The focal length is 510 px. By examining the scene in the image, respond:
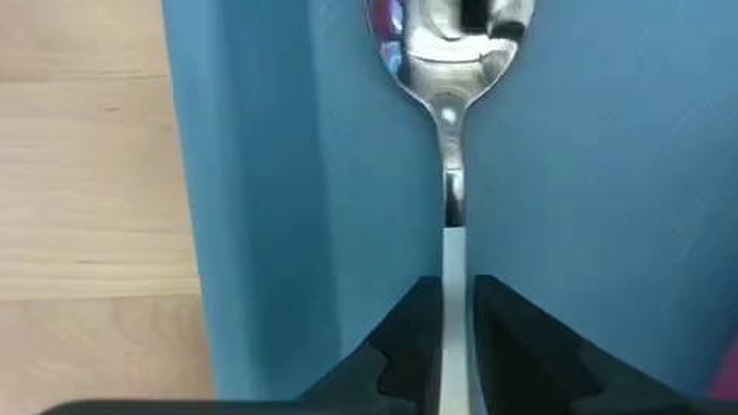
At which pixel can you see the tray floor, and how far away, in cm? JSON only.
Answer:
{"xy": [632, 97], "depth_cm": 10.1}

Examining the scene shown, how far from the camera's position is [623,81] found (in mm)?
101

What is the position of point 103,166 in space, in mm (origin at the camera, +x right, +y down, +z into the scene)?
(-57, -9, 113)

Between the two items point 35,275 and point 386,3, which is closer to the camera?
point 386,3

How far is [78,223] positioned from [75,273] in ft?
0.04

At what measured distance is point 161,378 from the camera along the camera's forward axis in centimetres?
12.1

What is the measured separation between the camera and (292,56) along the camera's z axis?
0.331 ft

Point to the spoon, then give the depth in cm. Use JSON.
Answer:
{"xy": [451, 19], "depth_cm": 9.3}

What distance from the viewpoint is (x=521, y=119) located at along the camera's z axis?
0.10 metres

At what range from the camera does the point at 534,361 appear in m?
0.07

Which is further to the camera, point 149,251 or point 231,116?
point 149,251

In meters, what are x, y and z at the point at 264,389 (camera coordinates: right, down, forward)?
(-0.021, 0.036, 0.102)

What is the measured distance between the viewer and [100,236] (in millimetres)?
116

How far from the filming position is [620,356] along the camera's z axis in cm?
11.1

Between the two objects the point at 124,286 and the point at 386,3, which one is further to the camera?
the point at 124,286

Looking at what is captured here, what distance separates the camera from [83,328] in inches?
4.72

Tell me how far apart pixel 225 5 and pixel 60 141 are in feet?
0.17

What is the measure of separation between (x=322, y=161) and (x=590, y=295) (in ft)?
0.22

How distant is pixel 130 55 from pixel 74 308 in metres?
0.06
